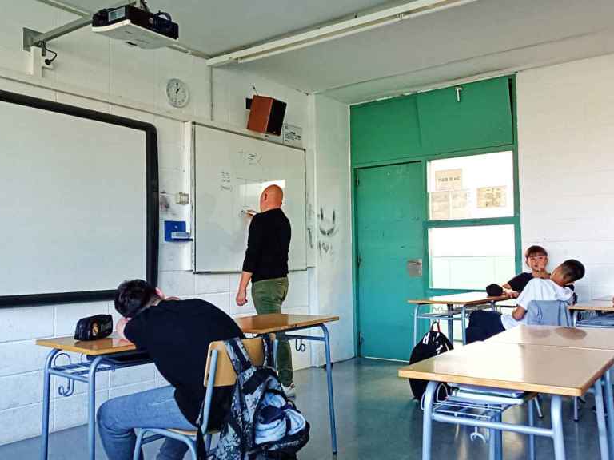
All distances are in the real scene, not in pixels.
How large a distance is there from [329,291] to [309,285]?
0.27m

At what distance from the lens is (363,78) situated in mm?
5501

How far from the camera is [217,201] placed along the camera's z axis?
4799mm

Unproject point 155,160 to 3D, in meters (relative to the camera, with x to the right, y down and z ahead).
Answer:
(-1.11, -0.51, 4.30)

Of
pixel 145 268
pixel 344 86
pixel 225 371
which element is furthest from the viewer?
pixel 344 86

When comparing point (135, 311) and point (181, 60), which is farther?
point (181, 60)

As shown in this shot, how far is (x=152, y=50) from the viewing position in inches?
174

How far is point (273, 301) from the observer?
168 inches

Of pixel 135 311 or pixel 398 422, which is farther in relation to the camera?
pixel 398 422

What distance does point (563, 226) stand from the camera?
4.96 meters

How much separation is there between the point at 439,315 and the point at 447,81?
2488mm

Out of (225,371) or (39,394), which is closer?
(225,371)

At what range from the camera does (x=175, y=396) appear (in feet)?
7.26

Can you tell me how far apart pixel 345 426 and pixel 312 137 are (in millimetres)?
3172

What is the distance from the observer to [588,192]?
4.86m

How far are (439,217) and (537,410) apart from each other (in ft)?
7.98

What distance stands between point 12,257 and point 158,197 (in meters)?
1.12

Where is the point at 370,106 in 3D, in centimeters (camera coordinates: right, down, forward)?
(69, -133, 622)

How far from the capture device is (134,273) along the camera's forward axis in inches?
163

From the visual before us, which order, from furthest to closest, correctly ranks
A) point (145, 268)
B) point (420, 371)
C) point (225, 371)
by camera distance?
point (145, 268)
point (225, 371)
point (420, 371)

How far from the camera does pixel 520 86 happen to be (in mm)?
5223

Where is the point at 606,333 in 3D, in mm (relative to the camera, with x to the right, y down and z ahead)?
(1318, 456, 2497)

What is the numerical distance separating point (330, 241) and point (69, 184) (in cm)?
290
